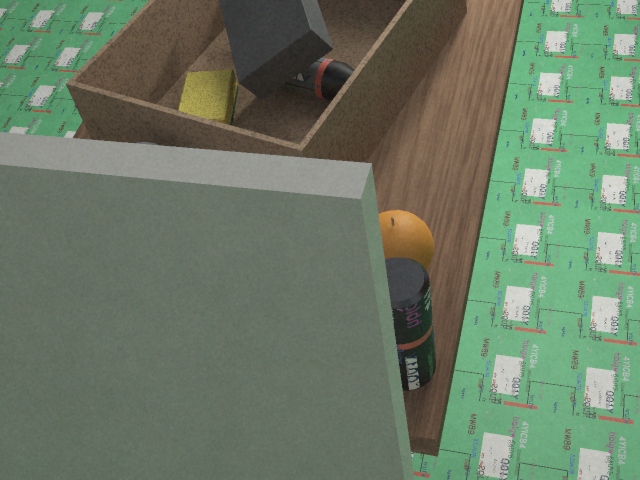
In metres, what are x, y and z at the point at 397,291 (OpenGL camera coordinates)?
(0.062, -0.041, -0.707)

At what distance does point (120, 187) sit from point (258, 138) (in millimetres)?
489

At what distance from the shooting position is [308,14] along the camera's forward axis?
0.989 metres

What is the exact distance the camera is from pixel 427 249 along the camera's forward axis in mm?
842

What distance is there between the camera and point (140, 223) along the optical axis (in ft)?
1.322

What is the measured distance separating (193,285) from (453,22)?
77.6 centimetres

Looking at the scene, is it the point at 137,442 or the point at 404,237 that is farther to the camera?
the point at 404,237

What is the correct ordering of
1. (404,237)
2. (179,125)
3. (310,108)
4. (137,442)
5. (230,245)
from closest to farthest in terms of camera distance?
(230,245) < (137,442) < (404,237) < (179,125) < (310,108)

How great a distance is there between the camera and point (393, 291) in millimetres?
708

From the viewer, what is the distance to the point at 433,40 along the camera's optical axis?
106.9cm

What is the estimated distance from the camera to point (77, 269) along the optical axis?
1.471 feet

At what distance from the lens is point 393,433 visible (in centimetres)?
49.8

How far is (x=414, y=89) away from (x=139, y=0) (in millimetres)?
1714

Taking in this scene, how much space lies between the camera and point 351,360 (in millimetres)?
449

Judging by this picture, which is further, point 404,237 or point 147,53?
point 147,53

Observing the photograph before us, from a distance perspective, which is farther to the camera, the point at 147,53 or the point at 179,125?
the point at 147,53

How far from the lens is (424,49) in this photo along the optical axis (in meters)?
1.052

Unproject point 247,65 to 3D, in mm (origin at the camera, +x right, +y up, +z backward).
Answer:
(-83, 199, -1012)

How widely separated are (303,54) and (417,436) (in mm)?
454

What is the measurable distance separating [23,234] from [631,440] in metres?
1.299

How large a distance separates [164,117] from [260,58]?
0.146 m

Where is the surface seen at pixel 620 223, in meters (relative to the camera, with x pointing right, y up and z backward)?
(0.608, 0.033, -1.796)

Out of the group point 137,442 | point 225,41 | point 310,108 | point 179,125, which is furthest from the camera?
point 225,41
